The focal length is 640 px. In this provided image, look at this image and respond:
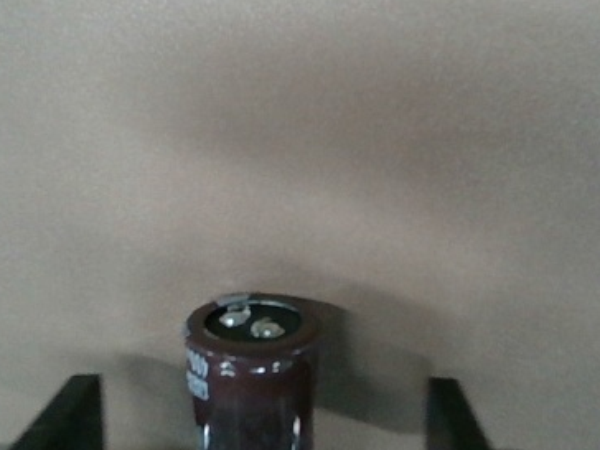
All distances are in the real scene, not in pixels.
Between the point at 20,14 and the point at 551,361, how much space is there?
0.478ft

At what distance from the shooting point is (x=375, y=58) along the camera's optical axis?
5.31 inches

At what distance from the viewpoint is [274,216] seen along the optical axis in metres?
0.148

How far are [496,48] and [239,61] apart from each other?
0.181 ft

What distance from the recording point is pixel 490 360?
0.153 meters

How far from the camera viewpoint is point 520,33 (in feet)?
0.427

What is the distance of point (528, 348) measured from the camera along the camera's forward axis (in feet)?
0.494

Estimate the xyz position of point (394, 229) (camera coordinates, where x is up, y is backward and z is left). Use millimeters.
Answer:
(-1, -146, -22)

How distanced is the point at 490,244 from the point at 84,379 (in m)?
0.098

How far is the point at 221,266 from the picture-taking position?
6.03 inches

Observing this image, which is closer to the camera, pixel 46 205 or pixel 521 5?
pixel 521 5

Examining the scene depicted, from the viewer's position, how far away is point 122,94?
5.65 inches

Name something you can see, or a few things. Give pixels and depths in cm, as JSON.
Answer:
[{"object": "electrolytic capacitor", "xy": [253, 434], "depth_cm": 13.2}]

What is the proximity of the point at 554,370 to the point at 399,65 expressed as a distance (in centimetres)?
8.0

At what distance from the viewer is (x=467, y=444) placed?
125 millimetres

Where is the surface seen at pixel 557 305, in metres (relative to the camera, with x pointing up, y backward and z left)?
(-0.018, -0.147, -0.059)

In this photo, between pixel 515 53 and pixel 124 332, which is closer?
pixel 515 53
